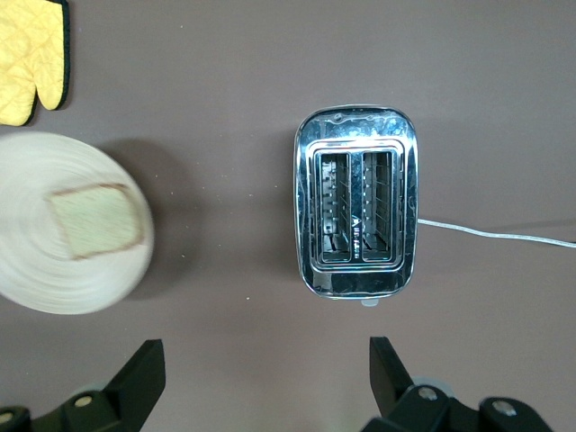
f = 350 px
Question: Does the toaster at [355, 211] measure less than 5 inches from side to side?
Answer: No

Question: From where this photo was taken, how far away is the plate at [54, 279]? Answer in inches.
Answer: The camera is 25.0 inches from the plate at [54, 279].

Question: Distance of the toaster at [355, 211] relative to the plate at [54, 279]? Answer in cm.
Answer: About 56.4 centimetres, straight-line.

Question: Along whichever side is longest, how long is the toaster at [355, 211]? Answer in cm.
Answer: Looks like 24.6 centimetres.

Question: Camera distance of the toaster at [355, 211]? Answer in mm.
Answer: 442 millimetres or so.

